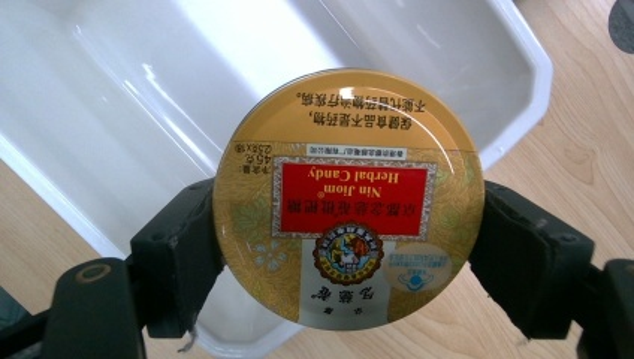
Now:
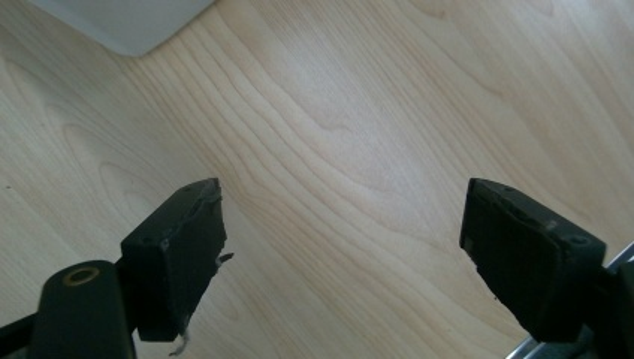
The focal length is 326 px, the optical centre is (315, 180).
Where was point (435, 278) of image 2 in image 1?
out of view
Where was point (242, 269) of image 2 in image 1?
out of view
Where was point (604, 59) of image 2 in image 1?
out of view
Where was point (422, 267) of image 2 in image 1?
out of view
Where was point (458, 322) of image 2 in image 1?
out of view
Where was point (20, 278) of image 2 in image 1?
out of view
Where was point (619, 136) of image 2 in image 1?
out of view
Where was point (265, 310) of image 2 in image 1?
out of view
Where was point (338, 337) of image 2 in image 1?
out of view
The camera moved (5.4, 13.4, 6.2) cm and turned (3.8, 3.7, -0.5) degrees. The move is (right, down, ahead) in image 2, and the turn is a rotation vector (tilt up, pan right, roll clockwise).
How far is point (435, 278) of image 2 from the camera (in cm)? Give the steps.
Match in image 1: out of view, so can't triangulate
Depth by eye ≈ 21.9 cm
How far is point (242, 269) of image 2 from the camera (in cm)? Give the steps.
Match in image 1: out of view, so can't triangulate
Depth by eye ≈ 20.4 cm
